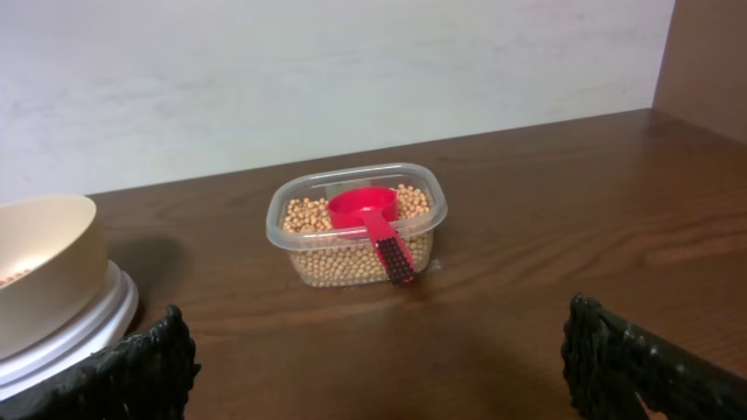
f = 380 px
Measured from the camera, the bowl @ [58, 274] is 26.9 centimetres away.
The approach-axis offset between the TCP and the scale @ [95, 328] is 16.4 centimetres.
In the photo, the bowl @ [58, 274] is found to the left of the gripper.
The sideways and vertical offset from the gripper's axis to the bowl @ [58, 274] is 22.4 centimetres left and 8.4 centimetres down.
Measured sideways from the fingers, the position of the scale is 22.5 centimetres left.
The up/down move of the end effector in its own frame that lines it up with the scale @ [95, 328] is 14.5 centimetres down.
